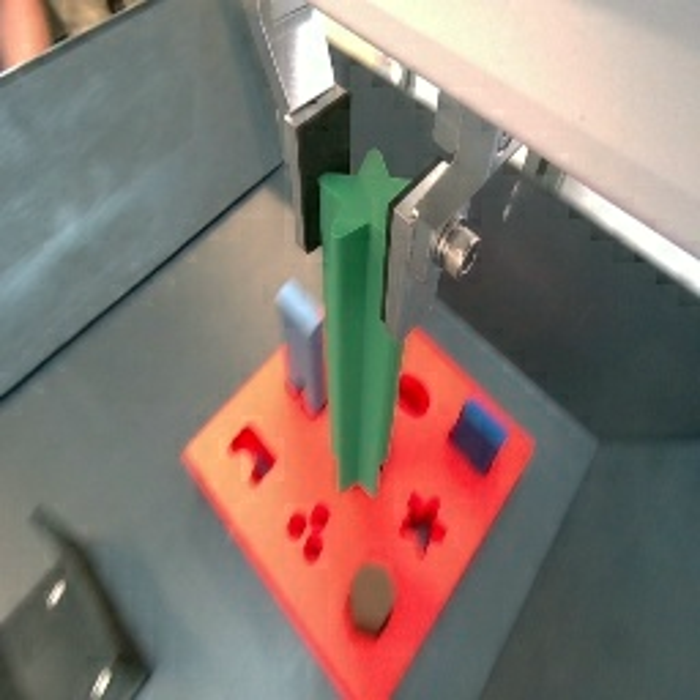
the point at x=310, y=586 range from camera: 34.1 cm
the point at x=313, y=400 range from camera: 38.8 cm
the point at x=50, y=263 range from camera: 48.0 cm
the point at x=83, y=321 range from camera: 49.8 cm
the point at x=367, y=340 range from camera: 16.4 cm
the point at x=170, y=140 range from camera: 54.5 cm
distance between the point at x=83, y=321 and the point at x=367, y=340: 45.9 cm
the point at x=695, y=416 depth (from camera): 37.6 cm
